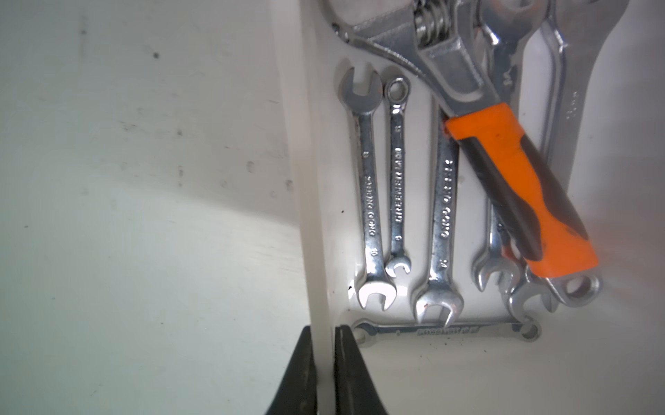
**If you stretched a string from the point at [575, 53] straight to the point at [346, 276], how long would it be?**
The real-world distance between the point at [575, 53] and the point at [346, 276] is approximately 0.152 m.

**how far is the point at [108, 368] from the point at [386, 148] in real life**
In the real scene, the point at [386, 148] and the point at [108, 368] are separated by 0.222 m, point to point.

**How much deeper does the point at [108, 368] sit in the image than the point at [571, 204]?**
The front-to-back separation from the point at [571, 204] back to the point at [108, 368] is 0.045 m.

**I'd like the distance from the camera to the point at [346, 276].**
The distance from the camera to the point at [346, 276] is 0.139 m.

**What distance is the point at [386, 148] from the camera at?**
In camera coordinates, the point at [386, 148] has a depth of 0.120 m.

**Find the distance between the point at [172, 15] and the camera.**
The z-distance from the camera to the point at [172, 15] is 0.101 m.

